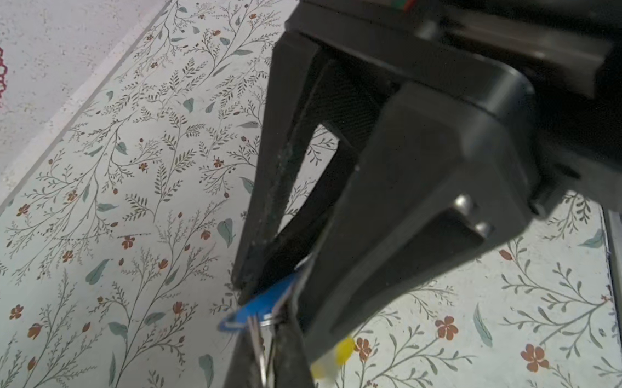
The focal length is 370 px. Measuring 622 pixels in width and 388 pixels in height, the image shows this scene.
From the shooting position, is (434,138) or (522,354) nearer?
(434,138)

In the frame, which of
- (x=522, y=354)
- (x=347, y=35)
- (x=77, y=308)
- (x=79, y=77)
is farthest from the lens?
(x=79, y=77)

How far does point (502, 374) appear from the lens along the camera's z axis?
0.334 metres

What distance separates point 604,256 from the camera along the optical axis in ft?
1.211

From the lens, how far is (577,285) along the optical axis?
0.359m

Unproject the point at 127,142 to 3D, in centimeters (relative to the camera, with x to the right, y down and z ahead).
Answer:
(-27.9, -7.4, 52.4)

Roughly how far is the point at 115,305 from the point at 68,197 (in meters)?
0.186

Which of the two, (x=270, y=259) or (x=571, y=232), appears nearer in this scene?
(x=270, y=259)

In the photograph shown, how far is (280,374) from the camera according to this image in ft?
0.264

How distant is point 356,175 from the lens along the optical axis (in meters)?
0.092

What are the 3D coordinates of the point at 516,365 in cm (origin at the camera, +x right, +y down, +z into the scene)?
(16.0, 12.4, 33.6)

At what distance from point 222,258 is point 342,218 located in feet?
1.116

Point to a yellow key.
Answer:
(334, 355)

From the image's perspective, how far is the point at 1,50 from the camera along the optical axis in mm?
478

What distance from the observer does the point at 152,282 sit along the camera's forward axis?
16.10 inches

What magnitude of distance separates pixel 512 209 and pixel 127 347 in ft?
1.277

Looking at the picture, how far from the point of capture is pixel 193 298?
39.4 cm

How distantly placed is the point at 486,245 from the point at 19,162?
2.193ft
